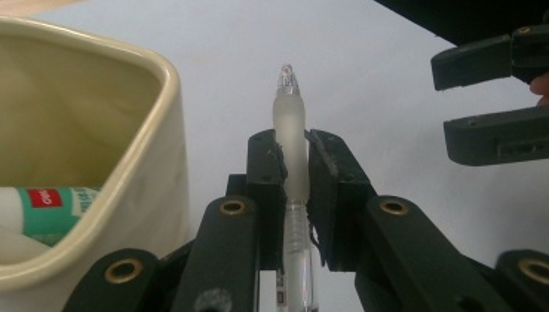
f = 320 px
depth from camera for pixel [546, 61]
176 mm.
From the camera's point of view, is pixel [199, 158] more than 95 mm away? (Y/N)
Y.
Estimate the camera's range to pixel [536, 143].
138 mm.
